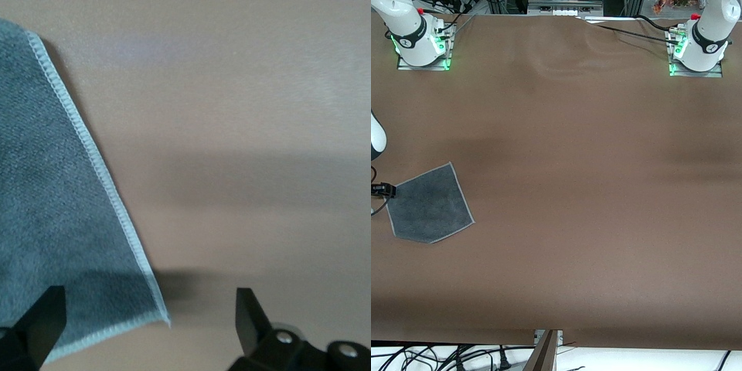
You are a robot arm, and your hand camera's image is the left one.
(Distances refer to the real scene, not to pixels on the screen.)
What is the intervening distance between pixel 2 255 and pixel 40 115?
0.263 feet

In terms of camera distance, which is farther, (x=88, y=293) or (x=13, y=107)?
(x=88, y=293)

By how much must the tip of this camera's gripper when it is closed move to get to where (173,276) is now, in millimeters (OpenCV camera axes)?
(11, -8, 6)

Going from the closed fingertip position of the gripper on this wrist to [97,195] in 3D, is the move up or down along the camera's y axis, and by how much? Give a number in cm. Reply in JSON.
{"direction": "up", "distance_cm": 5.5}

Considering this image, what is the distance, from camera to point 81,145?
15.0 cm

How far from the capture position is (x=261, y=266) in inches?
6.77

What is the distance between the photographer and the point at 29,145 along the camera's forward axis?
148 millimetres

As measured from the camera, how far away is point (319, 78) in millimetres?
152

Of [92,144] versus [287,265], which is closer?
[92,144]

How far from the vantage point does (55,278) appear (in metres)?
0.17

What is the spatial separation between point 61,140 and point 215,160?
80 millimetres

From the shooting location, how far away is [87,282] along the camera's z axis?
0.547ft

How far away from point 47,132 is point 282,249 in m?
0.14

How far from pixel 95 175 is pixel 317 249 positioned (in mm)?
130

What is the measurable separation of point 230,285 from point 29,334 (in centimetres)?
10.6

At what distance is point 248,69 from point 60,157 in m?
0.10

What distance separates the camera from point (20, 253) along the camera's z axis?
160mm

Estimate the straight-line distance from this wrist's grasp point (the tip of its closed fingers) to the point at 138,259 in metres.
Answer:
0.02

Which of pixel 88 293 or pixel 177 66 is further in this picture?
pixel 88 293

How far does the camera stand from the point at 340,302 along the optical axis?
0.18 meters

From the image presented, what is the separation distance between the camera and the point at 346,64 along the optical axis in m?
0.15

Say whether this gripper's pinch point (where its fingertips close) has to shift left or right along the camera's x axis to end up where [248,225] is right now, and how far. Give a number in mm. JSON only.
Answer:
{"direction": "right", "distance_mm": 52}

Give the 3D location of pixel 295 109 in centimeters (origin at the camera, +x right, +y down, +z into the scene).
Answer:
(5.6, -3.9, 15.4)

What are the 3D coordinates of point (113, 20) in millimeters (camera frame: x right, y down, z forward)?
(-34, -78, 139)

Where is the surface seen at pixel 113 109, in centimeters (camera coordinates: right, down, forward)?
(-3.6, -3.8, 14.8)
